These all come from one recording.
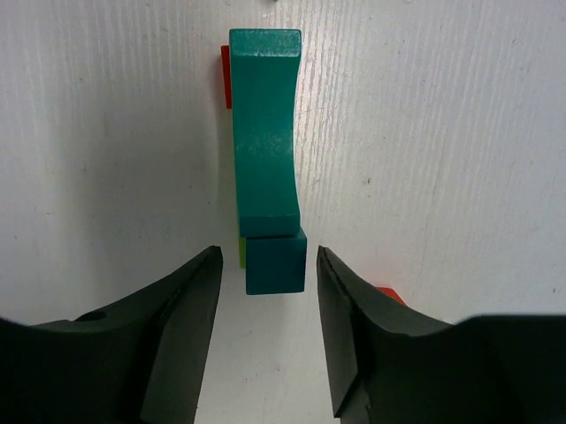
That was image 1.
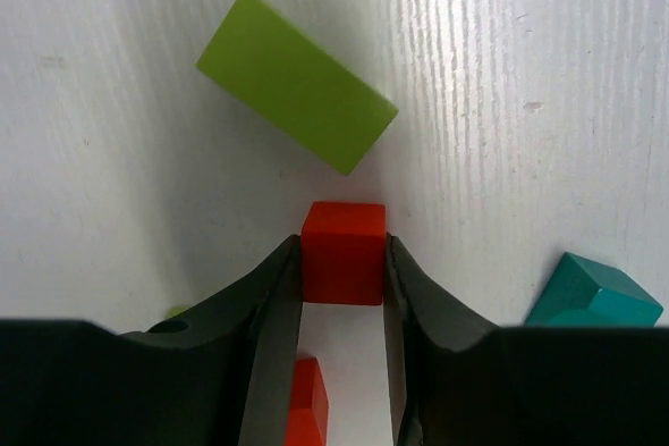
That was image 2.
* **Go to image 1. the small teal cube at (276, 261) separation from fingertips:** 1 cm.
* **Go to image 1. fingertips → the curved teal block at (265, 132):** 5 cm.
